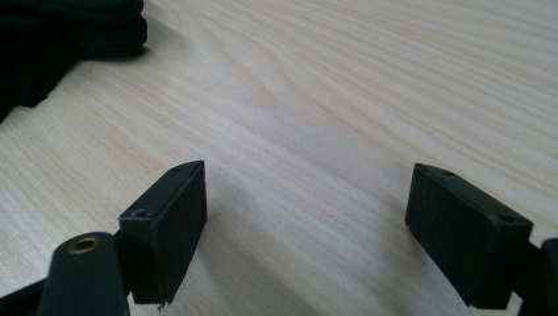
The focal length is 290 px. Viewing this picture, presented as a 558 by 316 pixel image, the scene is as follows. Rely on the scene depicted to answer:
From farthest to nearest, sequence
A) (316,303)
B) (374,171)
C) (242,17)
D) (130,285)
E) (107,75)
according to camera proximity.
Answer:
(242,17), (107,75), (374,171), (316,303), (130,285)

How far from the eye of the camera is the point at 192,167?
0.083 metres

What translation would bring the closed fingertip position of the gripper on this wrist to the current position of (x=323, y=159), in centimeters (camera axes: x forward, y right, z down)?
(0.6, 0.9, -0.6)

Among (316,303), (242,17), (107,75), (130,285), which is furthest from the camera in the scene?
(242,17)

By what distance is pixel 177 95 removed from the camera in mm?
135

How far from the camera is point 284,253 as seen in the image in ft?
0.328

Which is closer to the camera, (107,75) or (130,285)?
(130,285)

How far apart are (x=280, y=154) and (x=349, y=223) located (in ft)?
0.125

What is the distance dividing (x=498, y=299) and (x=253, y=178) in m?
0.081

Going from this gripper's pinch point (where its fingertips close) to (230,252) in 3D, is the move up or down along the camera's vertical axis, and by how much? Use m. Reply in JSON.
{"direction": "down", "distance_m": 0.027}

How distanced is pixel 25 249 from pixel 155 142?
58 millimetres

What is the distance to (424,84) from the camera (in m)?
0.138

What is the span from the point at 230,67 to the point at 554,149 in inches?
5.82

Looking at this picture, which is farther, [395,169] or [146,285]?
[395,169]

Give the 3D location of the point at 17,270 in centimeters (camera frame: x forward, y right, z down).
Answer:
(9.7, -8.9, 3.9)

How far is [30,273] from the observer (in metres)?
0.097

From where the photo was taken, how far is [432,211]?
3.08 inches

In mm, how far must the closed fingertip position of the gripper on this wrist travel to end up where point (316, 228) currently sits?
21

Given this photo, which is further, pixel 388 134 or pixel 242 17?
pixel 242 17

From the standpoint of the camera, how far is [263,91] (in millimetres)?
136

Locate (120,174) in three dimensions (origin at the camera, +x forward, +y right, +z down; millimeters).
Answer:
(115, -64, 7)

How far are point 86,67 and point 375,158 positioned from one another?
0.483 ft

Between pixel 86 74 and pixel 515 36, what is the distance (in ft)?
0.744

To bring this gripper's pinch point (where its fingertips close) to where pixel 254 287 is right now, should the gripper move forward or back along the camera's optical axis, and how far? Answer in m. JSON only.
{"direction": "back", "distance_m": 0.018}

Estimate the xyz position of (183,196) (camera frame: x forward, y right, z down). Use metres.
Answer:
(0.072, -0.024, 0.010)

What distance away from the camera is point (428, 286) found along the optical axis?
0.095m

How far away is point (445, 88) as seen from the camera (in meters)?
0.137
